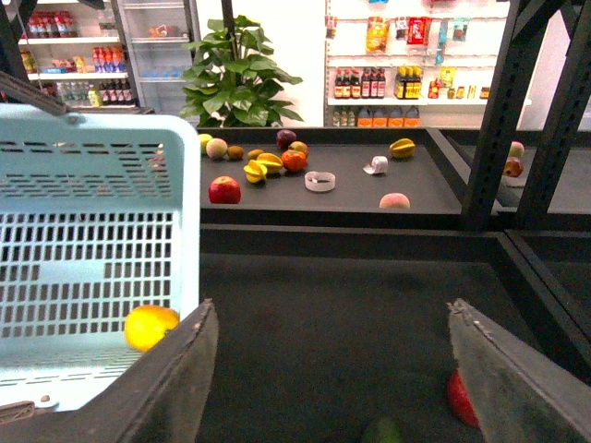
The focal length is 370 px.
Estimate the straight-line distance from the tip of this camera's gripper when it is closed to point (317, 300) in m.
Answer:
0.655

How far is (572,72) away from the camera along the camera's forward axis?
0.678m

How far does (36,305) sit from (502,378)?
582mm

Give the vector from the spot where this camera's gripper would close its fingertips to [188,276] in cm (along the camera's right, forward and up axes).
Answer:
(-10.5, 23.1, -2.3)

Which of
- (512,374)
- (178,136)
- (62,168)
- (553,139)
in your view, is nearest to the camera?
(512,374)

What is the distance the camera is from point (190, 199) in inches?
13.64

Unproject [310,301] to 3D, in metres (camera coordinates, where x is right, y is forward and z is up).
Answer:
(0.029, 0.739, -0.151)

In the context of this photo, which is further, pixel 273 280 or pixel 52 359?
pixel 273 280

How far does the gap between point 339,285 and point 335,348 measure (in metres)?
0.167

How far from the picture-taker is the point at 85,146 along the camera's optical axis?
38.7 cm

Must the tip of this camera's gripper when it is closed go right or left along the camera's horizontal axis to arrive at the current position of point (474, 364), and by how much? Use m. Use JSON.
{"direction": "right", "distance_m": 0.035}

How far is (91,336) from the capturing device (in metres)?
0.499

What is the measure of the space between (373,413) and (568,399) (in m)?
0.533

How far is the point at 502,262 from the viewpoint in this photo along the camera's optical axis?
2.533 feet

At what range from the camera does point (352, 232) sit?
83.8cm

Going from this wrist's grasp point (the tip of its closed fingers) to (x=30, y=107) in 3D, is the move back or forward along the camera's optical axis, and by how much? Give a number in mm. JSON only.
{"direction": "forward", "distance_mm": 248}

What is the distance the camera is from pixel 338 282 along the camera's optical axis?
784mm

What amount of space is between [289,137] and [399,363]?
1.074 meters

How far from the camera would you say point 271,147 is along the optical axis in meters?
1.545

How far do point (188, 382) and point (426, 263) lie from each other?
0.816 m

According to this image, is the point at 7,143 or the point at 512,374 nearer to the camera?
the point at 512,374

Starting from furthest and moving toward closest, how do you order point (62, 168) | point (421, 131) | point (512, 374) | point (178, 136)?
point (421, 131)
point (62, 168)
point (178, 136)
point (512, 374)

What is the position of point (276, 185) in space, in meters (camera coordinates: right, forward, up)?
(-0.064, 1.207, 0.132)

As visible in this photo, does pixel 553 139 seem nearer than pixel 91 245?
No

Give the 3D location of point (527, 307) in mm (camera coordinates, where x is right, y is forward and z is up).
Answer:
(429, 674, -151)

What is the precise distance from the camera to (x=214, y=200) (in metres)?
1.069

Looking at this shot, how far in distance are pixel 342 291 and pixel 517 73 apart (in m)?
0.531
